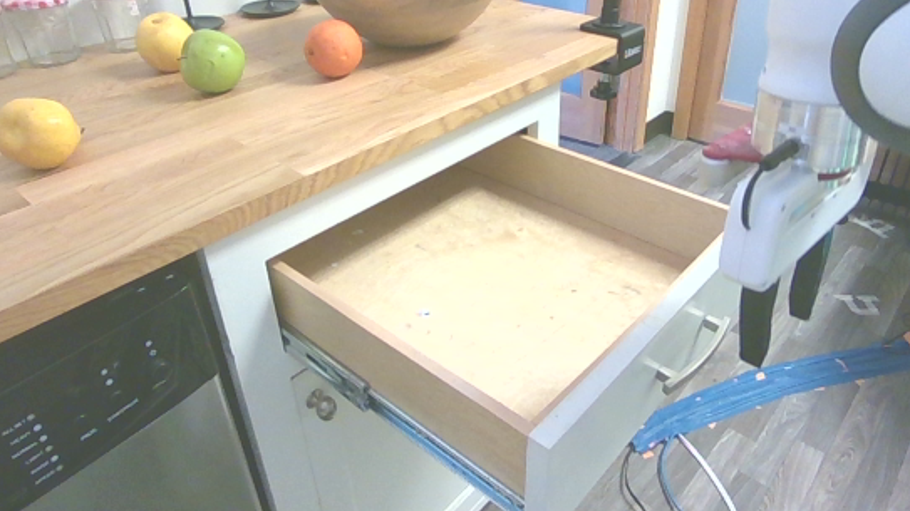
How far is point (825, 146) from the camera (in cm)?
44.7
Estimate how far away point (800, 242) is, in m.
0.474
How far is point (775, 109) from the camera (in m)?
0.461
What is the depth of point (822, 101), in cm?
44.2
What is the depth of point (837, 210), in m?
0.519
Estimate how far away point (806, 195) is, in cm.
45.8
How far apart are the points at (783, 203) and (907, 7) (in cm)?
15.0
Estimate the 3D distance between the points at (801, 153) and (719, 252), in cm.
8.9
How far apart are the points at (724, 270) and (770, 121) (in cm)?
11.1
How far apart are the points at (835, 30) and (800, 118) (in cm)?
6.1
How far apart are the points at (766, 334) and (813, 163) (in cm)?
13.9
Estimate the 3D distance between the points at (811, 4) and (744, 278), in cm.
18.6
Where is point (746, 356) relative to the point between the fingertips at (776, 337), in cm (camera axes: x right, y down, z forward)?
-3.8, 0.8, -3.0
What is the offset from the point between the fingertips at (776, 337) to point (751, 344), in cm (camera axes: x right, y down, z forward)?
-3.7, -0.4, -3.9
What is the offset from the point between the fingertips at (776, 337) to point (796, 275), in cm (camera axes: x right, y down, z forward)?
2.4, -5.1, 1.4
